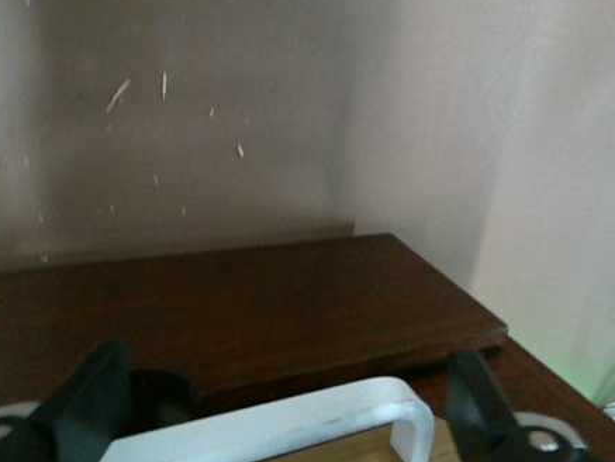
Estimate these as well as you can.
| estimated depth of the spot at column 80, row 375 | 124 mm. |
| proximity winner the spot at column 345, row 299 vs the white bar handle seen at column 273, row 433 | The white bar handle seen at column 273, row 433. |
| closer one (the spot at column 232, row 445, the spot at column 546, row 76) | The spot at column 232, row 445. |
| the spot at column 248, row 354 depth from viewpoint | 206 mm. |
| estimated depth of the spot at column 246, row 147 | 274 mm. |
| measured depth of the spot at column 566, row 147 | 377 mm. |
